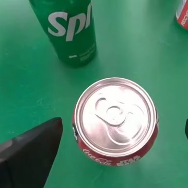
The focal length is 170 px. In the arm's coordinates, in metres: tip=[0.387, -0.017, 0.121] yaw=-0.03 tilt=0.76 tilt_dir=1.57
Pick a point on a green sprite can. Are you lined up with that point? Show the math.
Green sprite can: at (70, 29)
Going straight down, the gripper lands at: (124, 125)
Gap right in the image ≈ -0.054 m
Gap up in the image ≈ 0.116 m
Image right, in the arm's axes = (cos(yaw), sin(yaw)) = (cos(-0.03), sin(-0.03)) = (1.000, -0.030)
Image up, in the arm's axes = (-sin(yaw), cos(yaw)) = (0.030, 1.000)
Move = gap right × image right + gap up × image up = -0.054 × (1.000, -0.030) + 0.116 × (0.030, 1.000) = (-0.051, 0.118) m
Goal = tip + move = (0.387, -0.017) + (-0.051, 0.118) = (0.336, 0.101) m
Length of the move = √((-0.051)² + 0.118²) = 0.129 m
Lined up (within 0.02 m)? 0.129 ≥ 0.02, so no
